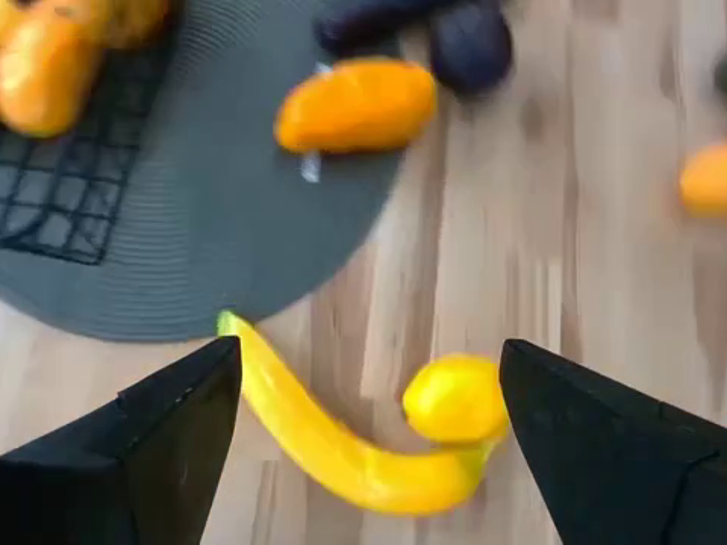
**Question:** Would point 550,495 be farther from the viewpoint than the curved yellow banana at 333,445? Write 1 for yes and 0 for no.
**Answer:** 0

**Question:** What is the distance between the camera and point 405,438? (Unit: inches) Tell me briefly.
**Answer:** The depth of point 405,438 is 12.4 inches.

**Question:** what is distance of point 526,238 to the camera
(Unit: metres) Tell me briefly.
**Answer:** The z-distance from the camera to point 526,238 is 0.357 metres.

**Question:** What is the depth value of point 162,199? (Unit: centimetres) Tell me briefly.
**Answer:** Looking through the camera, point 162,199 is about 34.4 centimetres away.

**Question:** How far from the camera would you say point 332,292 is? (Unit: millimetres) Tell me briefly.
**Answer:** The camera is separated from point 332,292 by 336 millimetres.

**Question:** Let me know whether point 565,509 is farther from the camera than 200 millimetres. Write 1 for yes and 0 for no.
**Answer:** 0

